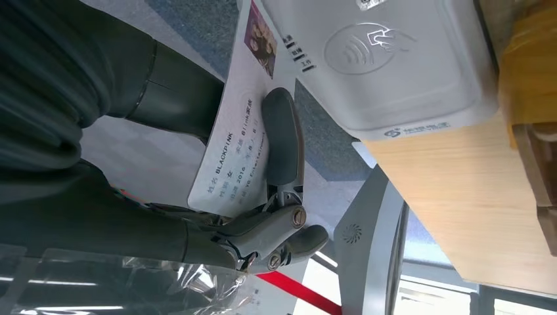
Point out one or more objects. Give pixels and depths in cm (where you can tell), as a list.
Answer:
- white card reader (401, 62): 12.3 cm
- ID card (235, 134)

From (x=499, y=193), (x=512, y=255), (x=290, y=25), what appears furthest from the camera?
(x=512, y=255)

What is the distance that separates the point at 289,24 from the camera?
0.417ft

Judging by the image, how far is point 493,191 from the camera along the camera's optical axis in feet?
0.775

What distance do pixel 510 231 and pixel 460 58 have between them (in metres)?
0.267

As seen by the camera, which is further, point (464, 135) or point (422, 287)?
point (422, 287)

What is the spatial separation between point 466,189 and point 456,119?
0.461 ft

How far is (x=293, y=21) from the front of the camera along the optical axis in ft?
0.410

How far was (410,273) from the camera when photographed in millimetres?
3029

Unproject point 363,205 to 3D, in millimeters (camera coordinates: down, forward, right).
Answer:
(202, 1301, 396)

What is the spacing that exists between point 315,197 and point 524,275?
203.3 centimetres

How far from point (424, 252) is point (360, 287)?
6.664 feet

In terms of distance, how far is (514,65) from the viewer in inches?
3.45

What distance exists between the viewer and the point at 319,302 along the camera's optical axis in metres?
1.008

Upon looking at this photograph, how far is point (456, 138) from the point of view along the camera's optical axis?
196mm

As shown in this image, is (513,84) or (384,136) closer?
(513,84)

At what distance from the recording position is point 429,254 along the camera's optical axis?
273.7 centimetres

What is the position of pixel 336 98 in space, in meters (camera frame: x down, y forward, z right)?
(-0.035, 0.156, 0.033)
